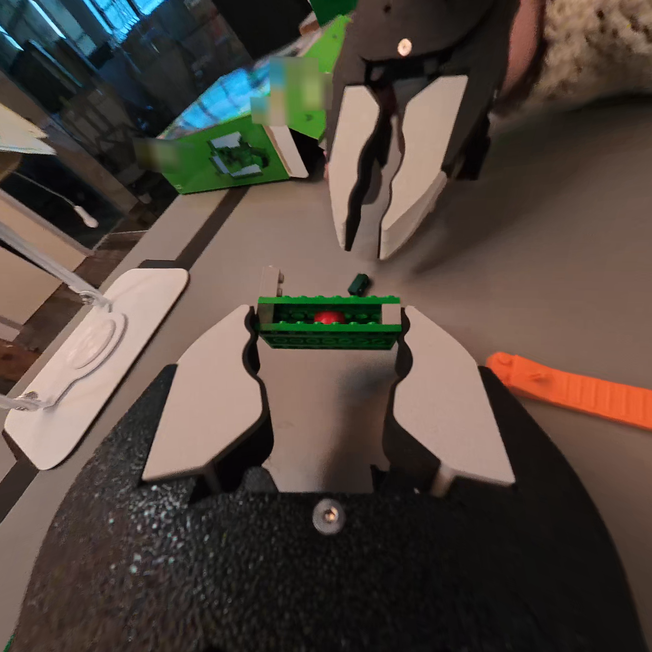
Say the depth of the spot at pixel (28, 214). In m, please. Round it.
2.6 m
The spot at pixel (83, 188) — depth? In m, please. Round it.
2.9 m
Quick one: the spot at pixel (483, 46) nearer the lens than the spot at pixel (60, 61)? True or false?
True
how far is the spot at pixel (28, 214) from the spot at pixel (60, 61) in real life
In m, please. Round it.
2.1 m
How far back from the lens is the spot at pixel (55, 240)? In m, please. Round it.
2.8 m
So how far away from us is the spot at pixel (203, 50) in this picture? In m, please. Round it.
2.9 m
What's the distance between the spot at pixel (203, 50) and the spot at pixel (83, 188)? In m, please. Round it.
1.9 m
